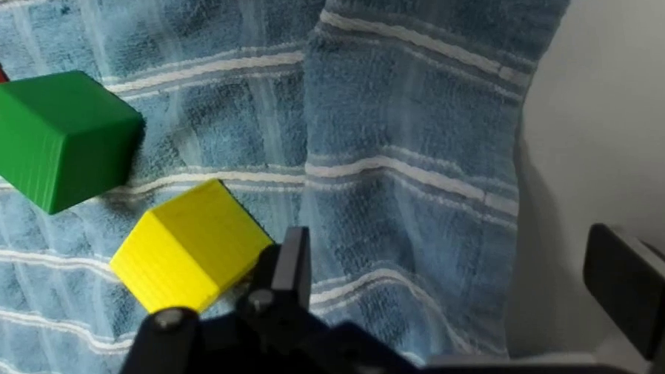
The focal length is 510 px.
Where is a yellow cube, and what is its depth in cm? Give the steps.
Pixel: (194, 244)
Edges: (135, 296), (239, 204)
Span in pixels = √((239 − 135)² + (296 − 204)²) = 139 px
Physical span ≈ 6.7 cm
Depth = focal length × physical span / span in pixels = 510 × 6.7 / 139 = 24.6 cm
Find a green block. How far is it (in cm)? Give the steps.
Pixel: (66, 128)
Edges: (19, 189), (95, 82)
Span in pixels = √((95 − 19)² + (189 − 82)²) = 131 px
Physical span ≈ 6.7 cm
Depth = focal length × physical span / span in pixels = 510 × 6.7 / 131 = 26.1 cm
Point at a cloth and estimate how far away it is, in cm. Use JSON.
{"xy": [315, 44], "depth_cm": 18.6}
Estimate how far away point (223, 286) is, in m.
0.230
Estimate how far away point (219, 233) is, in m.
0.246
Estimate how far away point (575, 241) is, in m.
0.204
